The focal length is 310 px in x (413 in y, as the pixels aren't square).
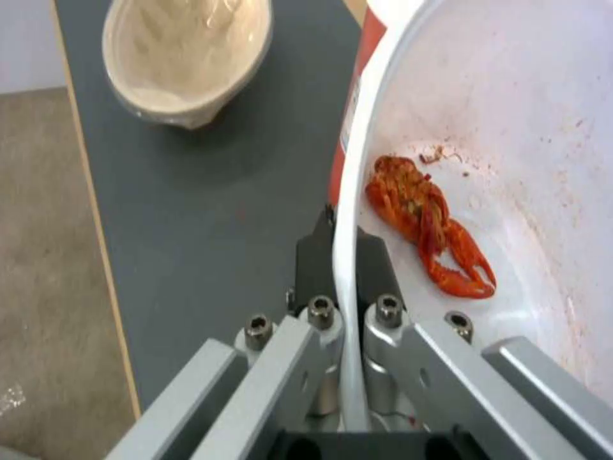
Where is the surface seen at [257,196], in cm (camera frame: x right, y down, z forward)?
(-5.5, -2.7, 33.1)

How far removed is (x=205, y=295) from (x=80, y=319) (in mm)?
905

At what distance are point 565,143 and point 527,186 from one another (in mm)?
26

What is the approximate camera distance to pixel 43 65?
1.170 meters

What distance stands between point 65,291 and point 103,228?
89.1 centimetres

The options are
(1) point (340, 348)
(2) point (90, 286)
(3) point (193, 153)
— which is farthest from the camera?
(2) point (90, 286)

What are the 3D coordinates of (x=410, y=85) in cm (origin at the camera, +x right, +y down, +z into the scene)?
(5.7, -6.0, 17.0)

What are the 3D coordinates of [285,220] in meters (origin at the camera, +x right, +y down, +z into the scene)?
(-0.023, -0.007, 0.326)

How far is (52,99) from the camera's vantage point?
3.966 feet

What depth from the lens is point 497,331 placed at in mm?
180

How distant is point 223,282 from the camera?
0.289m

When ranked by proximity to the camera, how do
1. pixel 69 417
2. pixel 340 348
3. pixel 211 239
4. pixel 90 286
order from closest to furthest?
pixel 340 348
pixel 211 239
pixel 69 417
pixel 90 286

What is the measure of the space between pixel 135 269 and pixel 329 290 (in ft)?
0.789

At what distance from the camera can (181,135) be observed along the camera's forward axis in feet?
1.130

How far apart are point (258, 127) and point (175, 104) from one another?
110 millimetres

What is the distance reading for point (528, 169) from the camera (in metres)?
0.191

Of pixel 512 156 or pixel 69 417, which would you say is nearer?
pixel 512 156

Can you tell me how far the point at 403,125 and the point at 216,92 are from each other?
18.2 cm

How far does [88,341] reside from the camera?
0.916 meters

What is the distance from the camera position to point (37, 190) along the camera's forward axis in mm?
1065

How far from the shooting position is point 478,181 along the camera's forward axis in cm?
19.5

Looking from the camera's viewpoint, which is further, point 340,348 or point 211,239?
point 211,239

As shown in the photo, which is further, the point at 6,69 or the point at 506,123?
the point at 6,69
